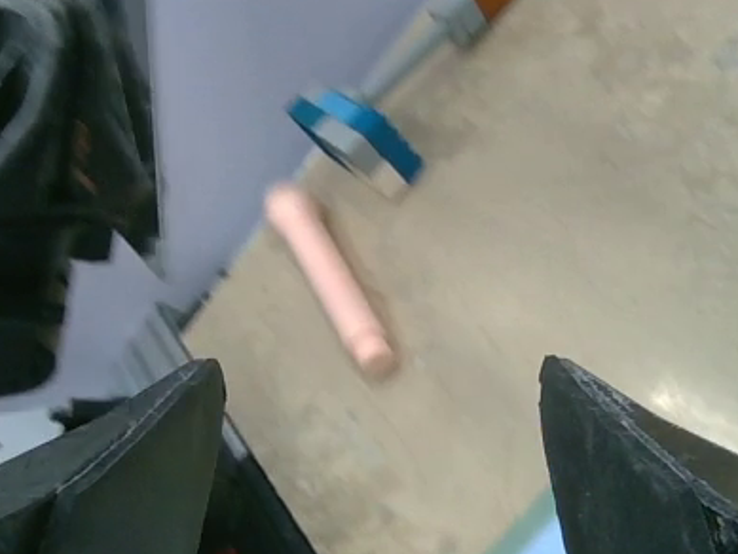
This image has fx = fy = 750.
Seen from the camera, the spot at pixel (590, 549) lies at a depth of 0.111 meters.
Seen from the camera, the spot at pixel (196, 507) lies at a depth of 0.130 meters.
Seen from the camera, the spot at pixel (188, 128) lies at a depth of 0.728 meters.
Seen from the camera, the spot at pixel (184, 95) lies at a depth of 0.713 meters.
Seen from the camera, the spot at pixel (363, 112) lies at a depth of 0.596 meters.
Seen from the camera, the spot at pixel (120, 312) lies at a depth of 0.772 meters.
